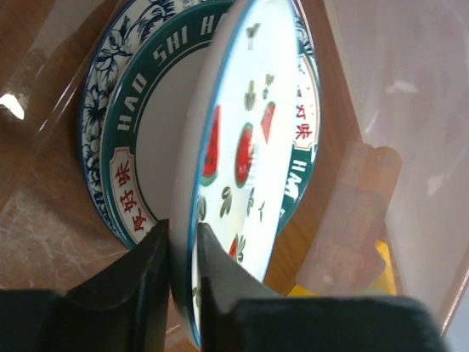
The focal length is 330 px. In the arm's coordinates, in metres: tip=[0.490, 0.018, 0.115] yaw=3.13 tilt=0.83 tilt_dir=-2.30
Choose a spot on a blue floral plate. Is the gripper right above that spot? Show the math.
Blue floral plate: pixel (99, 96)
Going straight down, the gripper lands at: (119, 191)
Error right in the image ≈ -0.008 m
Error up in the image ≈ 0.057 m
Image right, in the arm's axes = (cos(yaw), sin(yaw)) = (cos(3.13), sin(3.13)) = (-1.000, 0.012)
Image up, in the arm's axes = (-sin(yaw), cos(yaw)) = (-0.012, -1.000)
Move = error right × image right + error up × image up = -0.008 × (-1.000, 0.012) + 0.057 × (-0.012, -1.000) = (0.007, -0.057) m
New position = tip + move = (0.490, 0.018) + (0.007, -0.057) = (0.497, -0.039) m
Distance to move = √(0.007² + (-0.057)²) = 0.057 m
Lined up (within 0.02 m)? 0.057 ≥ 0.02, so no
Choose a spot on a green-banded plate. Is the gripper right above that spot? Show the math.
Green-banded plate: pixel (126, 130)
Going straight down, the gripper lands at: (119, 191)
Error right in the image ≈ 0.006 m
Error up in the image ≈ 0.037 m
Image right, in the arm's axes = (cos(yaw), sin(yaw)) = (cos(3.13), sin(3.13)) = (-1.000, 0.012)
Image up, in the arm's axes = (-sin(yaw), cos(yaw)) = (-0.012, -1.000)
Move = error right × image right + error up × image up = 0.006 × (-1.000, 0.012) + 0.037 × (-0.012, -1.000) = (-0.006, -0.037) m
New position = tip + move = (0.490, 0.018) + (-0.006, -0.037) = (0.484, -0.019) m
Distance to move = √((-0.006)² + (-0.037)²) = 0.037 m
Lined up (within 0.02 m)? 0.037 ≥ 0.02, so no
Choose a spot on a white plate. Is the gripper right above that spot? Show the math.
White plate: pixel (252, 164)
Going straight down, the gripper lands at: (119, 191)
Error right in the image ≈ 0.077 m
Error up in the image ≈ 0.014 m
Image right, in the arm's axes = (cos(yaw), sin(yaw)) = (cos(3.13), sin(3.13)) = (-1.000, 0.012)
Image up, in the arm's axes = (-sin(yaw), cos(yaw)) = (-0.012, -1.000)
Move = error right × image right + error up × image up = 0.077 × (-1.000, 0.012) + 0.014 × (-0.012, -1.000) = (-0.077, -0.013) m
New position = tip + move = (0.490, 0.018) + (-0.077, -0.013) = (0.413, 0.005) m
Distance to move = √((-0.077)² + (-0.013)²) = 0.078 m
Lined up (within 0.02 m)? 0.078 ≥ 0.02, so no
